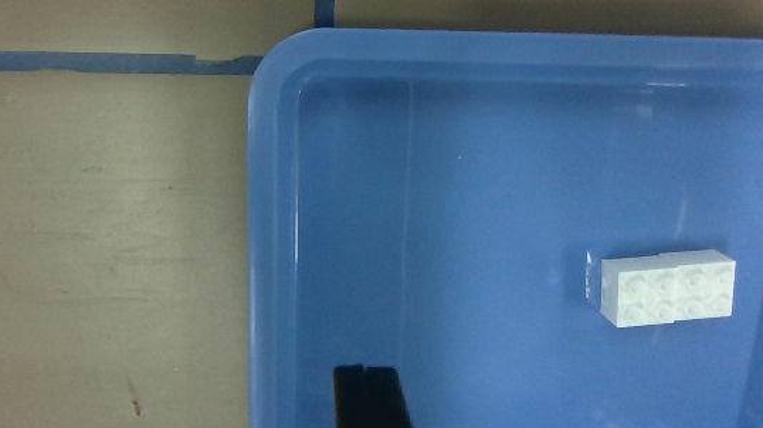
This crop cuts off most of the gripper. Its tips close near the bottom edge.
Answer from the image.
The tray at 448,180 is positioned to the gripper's right.
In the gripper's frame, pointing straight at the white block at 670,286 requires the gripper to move down.
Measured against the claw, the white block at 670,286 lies right.
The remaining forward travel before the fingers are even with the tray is 19.3cm.
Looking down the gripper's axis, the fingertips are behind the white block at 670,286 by 18.7cm.
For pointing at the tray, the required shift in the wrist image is up.
